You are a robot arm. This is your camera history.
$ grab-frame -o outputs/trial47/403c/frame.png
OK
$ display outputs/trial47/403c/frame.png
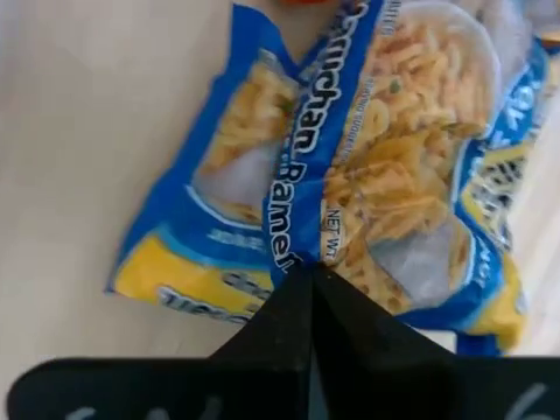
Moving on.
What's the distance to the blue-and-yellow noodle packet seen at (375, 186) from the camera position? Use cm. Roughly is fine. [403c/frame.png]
12 cm
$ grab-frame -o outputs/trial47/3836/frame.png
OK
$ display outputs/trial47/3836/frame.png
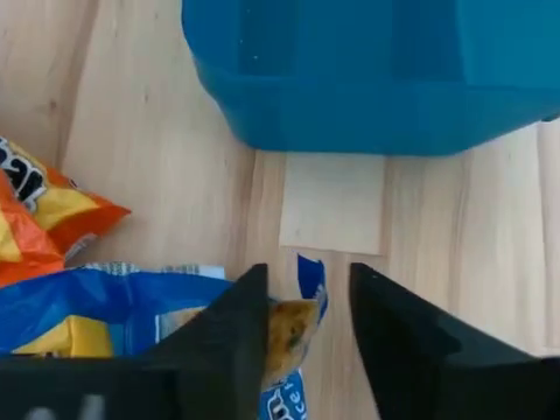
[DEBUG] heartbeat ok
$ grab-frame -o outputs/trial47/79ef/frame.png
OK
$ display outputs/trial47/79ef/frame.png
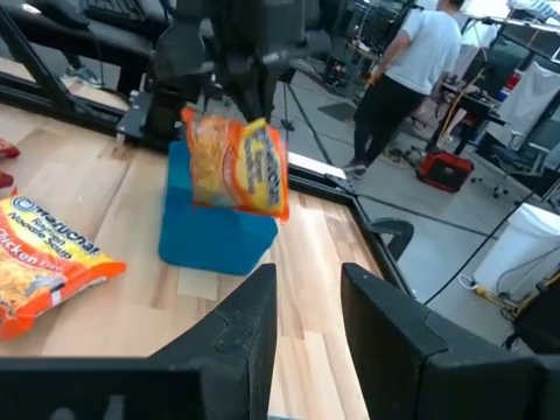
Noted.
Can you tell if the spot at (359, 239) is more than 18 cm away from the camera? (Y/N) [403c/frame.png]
N
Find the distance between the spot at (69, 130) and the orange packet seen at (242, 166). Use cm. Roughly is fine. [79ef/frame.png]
36 cm
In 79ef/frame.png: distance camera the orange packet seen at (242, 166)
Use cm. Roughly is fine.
35 cm
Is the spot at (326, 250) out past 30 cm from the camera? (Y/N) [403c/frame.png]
N
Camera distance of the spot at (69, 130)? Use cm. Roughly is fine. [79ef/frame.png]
56 cm
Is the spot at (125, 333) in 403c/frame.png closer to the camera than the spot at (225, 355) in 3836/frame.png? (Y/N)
N
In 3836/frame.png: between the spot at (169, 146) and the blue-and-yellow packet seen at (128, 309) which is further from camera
the spot at (169, 146)
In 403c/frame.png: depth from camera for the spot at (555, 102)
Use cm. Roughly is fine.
26 cm
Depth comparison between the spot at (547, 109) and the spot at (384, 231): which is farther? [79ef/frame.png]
the spot at (547, 109)
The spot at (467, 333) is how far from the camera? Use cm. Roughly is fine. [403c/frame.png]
14 cm
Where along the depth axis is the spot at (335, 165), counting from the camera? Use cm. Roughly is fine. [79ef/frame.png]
328 cm
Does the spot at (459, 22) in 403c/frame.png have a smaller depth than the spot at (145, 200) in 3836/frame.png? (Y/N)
Y
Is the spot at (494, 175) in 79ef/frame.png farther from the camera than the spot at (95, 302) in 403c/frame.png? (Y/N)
Y
